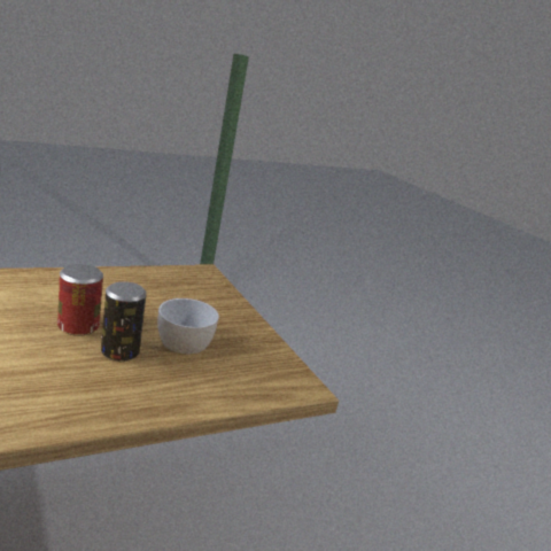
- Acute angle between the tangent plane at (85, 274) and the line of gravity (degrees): 89°
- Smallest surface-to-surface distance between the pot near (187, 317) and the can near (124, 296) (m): 0.039 m
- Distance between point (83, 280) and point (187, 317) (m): 0.219 m
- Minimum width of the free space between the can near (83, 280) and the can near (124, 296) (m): 0.040 m
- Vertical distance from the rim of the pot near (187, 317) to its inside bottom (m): 0.056 m
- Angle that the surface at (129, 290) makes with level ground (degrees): 0°
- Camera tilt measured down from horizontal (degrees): 22°
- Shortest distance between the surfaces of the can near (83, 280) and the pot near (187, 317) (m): 0.104 m
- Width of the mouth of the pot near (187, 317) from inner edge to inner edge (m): 0.103 m
